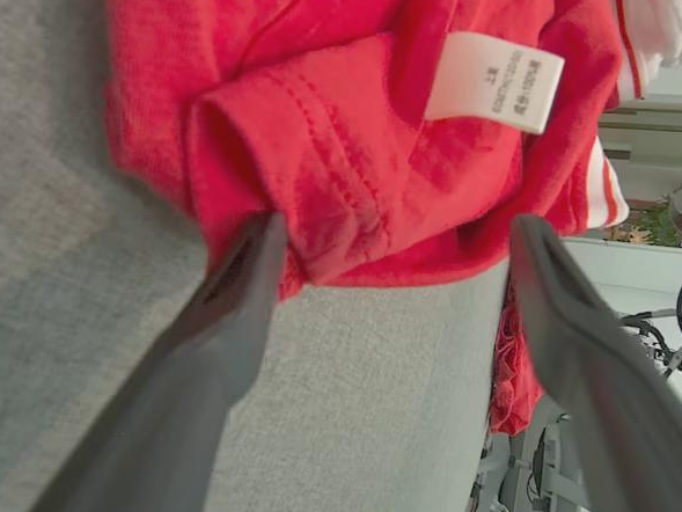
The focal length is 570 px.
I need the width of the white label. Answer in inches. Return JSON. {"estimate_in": 0.7}
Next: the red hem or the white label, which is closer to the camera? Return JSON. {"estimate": "red hem"}
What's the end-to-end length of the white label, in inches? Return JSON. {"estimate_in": 1.1}
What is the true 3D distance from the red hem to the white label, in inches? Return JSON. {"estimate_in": 1.9}
